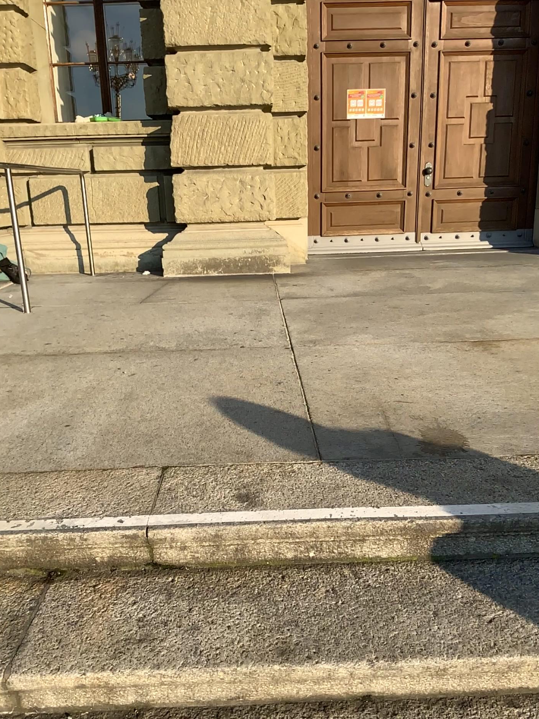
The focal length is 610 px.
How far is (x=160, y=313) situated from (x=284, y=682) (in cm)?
299

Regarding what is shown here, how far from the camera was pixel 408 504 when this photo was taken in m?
1.60

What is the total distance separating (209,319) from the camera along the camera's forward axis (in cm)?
381

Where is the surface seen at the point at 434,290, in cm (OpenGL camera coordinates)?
(119, 50, -443)

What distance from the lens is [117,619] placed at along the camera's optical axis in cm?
141

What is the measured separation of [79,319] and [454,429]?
2.65m

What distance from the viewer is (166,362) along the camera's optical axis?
2.96 m

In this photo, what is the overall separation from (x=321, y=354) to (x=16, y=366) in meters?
1.50

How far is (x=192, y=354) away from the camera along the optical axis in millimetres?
3088

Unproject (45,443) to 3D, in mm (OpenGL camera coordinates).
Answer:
(-755, -283, -2060)

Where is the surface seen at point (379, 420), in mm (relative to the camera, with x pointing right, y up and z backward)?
(395, -219, -2201)

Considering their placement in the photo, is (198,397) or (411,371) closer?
(198,397)

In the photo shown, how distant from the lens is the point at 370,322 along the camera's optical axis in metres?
3.65

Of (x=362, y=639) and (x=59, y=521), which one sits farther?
(x=59, y=521)

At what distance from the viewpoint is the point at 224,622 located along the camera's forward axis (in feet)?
4.57

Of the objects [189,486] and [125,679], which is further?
[189,486]

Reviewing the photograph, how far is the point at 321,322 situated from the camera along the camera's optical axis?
3.68 m

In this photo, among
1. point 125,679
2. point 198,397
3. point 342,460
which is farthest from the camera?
point 198,397

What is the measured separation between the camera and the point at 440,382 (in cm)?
256

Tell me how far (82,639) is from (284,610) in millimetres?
453

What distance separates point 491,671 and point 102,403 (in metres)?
1.68

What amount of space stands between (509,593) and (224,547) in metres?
0.70

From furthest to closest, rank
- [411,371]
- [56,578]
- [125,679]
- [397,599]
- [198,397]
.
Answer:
[411,371]
[198,397]
[56,578]
[397,599]
[125,679]
